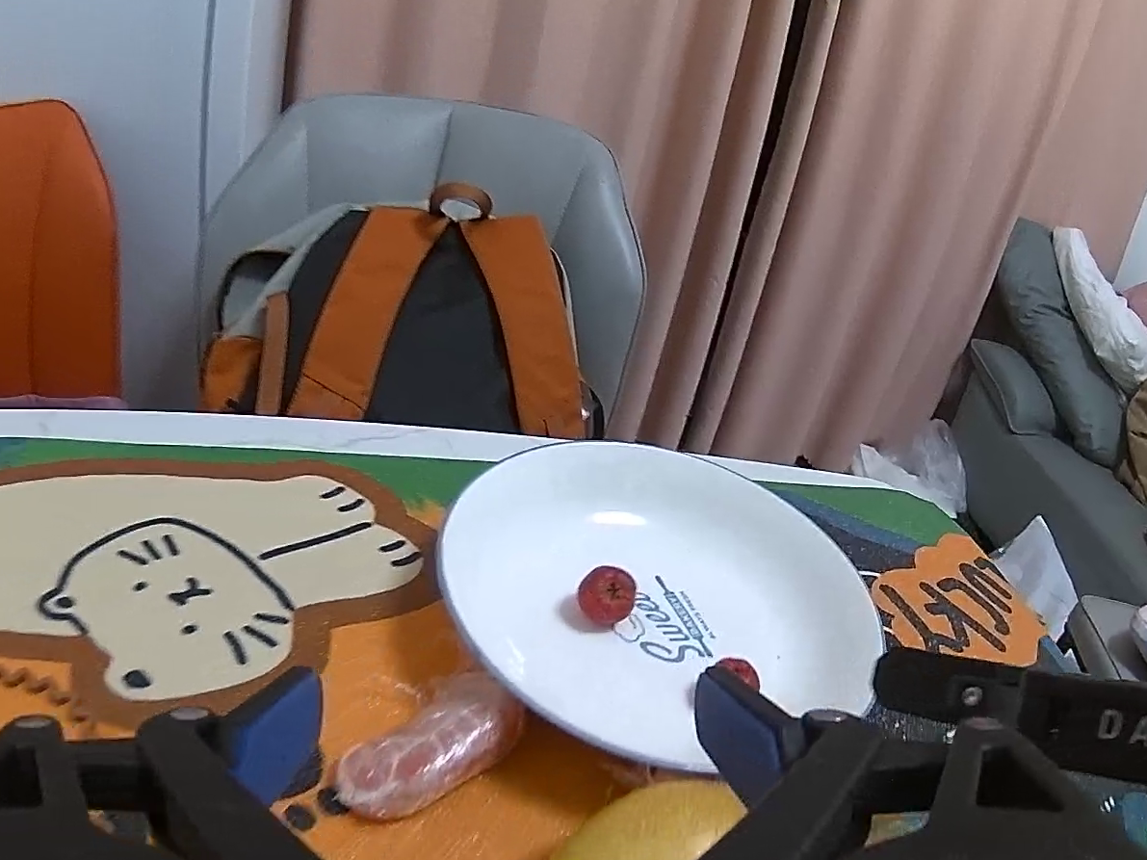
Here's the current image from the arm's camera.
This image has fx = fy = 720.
In the picture, is moving to the orange-and-black backpack near 361,315 from the centre a move away from or towards the left edge? -> towards
Suppose someone pokes the orange-and-black backpack near 361,315 so it slides left in the picture; does it go away from the centre or toward the centre of the frame? -> away from the centre
Suppose you tipped the photo onto its side so its top edge faced right. Which of the small red fruit near 607,593 or the yellow fruit near 661,827 would sit nearer the right edge? -> the small red fruit
